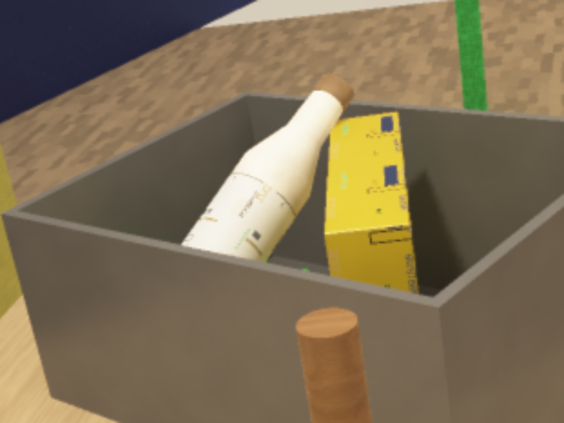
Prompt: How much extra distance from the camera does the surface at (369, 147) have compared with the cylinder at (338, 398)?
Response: Roughly 16.2 inches

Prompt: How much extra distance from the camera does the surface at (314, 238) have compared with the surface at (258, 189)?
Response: Roughly 9.5 inches

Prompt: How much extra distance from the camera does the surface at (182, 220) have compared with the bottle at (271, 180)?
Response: Roughly 6.9 inches

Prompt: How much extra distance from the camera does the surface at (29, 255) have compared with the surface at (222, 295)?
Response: Roughly 5.2 inches

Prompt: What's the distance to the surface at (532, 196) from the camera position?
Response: Roughly 36.8 inches

